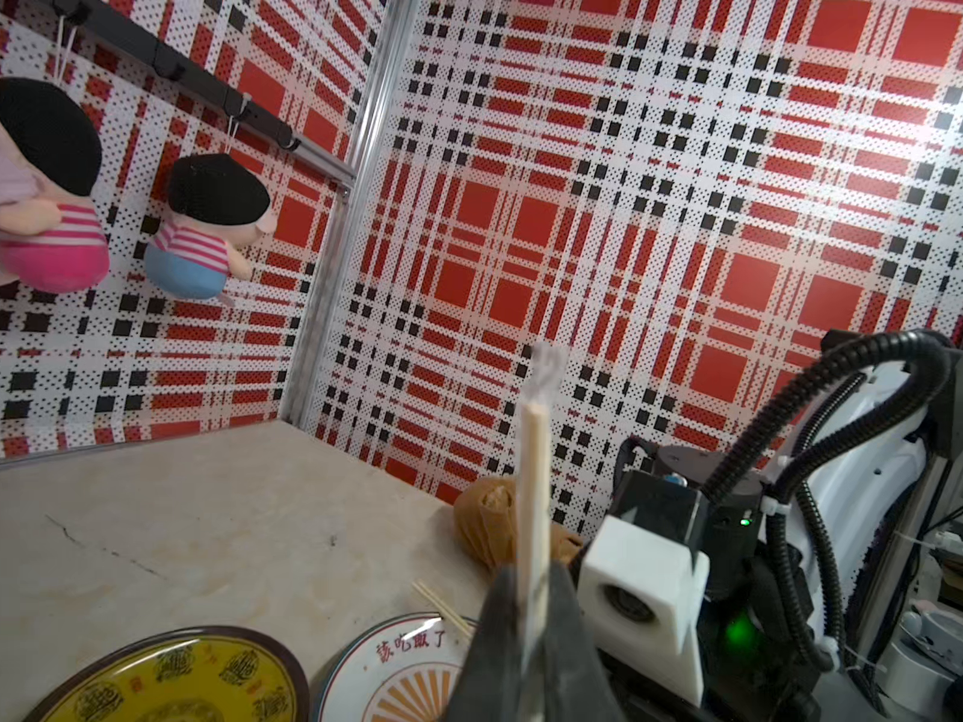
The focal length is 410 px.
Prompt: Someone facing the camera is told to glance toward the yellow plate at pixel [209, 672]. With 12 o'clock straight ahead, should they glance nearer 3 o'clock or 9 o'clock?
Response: 3 o'clock

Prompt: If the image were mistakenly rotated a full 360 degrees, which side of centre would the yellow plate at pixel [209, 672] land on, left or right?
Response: left

